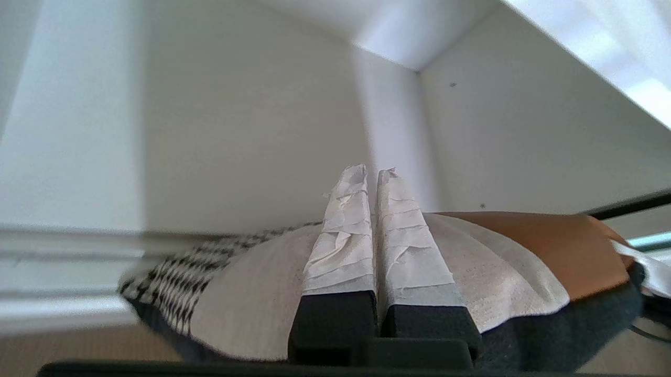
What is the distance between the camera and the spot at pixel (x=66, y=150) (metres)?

0.425

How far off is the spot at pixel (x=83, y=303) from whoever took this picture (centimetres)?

38.9

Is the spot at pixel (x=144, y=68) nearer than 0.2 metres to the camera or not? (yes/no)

No

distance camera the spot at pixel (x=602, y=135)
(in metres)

0.523

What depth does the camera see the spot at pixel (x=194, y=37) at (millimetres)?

573

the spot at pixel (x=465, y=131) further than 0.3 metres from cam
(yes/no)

Yes

